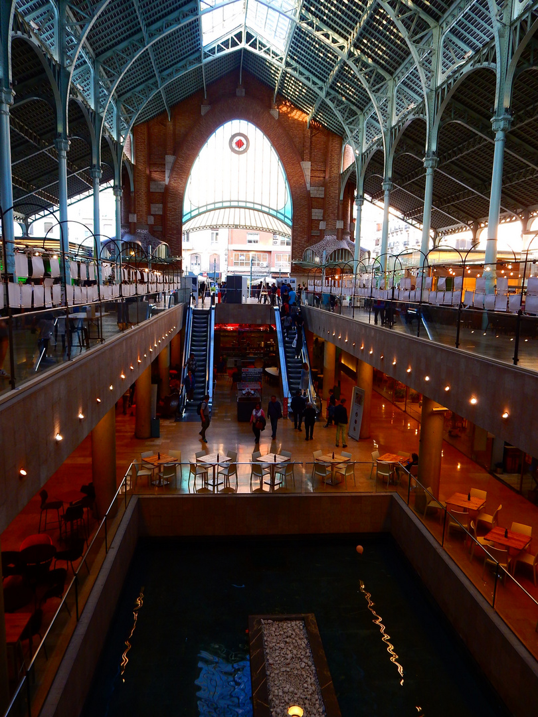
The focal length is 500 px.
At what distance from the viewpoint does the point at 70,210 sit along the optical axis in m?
50.8

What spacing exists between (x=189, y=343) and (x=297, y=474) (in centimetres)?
1264

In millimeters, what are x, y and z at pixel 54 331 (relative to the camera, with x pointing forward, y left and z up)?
(6254, 2685, 336)

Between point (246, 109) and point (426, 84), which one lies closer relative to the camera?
point (426, 84)

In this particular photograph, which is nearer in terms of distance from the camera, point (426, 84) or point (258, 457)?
point (258, 457)

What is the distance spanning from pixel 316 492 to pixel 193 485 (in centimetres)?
292

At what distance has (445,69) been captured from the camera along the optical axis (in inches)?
770

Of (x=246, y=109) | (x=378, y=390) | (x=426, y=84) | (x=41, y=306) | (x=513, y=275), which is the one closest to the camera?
(x=41, y=306)

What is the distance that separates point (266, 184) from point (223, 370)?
21008mm

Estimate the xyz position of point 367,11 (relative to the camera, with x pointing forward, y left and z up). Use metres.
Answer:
(20.80, -4.10, 14.42)

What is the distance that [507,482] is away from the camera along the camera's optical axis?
13391mm

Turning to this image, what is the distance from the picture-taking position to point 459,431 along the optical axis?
634 inches

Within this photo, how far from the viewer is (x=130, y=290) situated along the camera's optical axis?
14.1 metres

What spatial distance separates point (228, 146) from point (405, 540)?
3611 centimetres

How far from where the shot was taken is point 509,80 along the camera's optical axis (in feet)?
48.6

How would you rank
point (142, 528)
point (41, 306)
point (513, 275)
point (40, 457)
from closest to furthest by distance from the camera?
point (40, 457), point (41, 306), point (513, 275), point (142, 528)

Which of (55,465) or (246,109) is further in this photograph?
(246,109)

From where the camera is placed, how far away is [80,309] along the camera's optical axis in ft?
24.3

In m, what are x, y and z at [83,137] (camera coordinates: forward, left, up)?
(24.89, 9.23, 11.02)

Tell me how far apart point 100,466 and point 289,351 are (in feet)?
42.4

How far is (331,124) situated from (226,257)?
37.5 meters

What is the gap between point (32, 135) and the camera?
24.8 m

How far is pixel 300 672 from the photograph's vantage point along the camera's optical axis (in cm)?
780
